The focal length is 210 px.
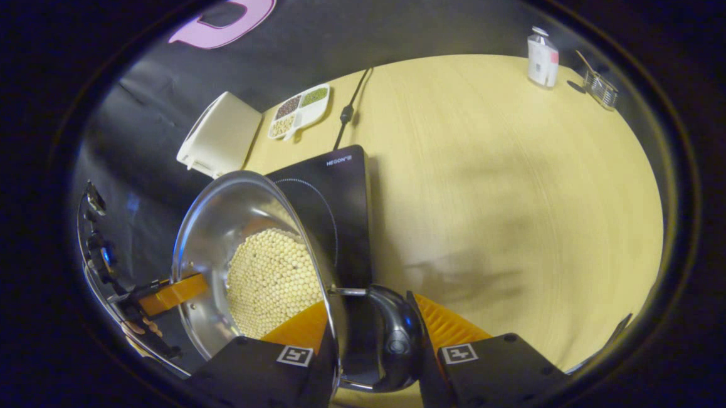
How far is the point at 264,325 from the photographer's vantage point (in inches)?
7.10

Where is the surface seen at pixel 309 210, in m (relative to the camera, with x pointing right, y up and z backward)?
(-0.061, -0.008, -0.222)

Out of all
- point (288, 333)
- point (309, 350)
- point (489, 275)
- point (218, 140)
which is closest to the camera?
point (309, 350)

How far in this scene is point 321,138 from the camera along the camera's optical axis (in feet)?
1.126

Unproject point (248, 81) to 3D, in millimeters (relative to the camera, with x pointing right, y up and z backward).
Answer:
(-297, 360, -358)

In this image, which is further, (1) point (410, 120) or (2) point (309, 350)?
(1) point (410, 120)

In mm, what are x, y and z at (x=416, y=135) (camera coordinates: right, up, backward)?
(77, 115, -271)

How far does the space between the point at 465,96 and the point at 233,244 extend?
44.6 centimetres

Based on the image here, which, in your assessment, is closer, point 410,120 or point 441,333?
point 441,333

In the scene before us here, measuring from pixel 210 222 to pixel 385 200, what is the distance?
9.46 inches

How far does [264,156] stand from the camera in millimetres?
398

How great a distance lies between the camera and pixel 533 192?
0.179 meters

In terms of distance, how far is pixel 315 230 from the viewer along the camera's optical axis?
0.211 metres

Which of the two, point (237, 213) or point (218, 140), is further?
point (218, 140)

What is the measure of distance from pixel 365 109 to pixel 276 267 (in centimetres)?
32.1

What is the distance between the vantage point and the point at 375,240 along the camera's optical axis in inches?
9.40

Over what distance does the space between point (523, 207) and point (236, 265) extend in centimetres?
37.9

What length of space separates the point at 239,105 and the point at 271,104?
10.2 centimetres

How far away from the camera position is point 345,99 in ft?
1.206

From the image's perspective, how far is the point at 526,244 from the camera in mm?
164

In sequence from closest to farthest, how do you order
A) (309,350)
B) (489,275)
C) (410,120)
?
1. (309,350)
2. (489,275)
3. (410,120)

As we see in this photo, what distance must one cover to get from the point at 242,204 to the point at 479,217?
0.903ft

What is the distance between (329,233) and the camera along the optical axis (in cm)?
20.4
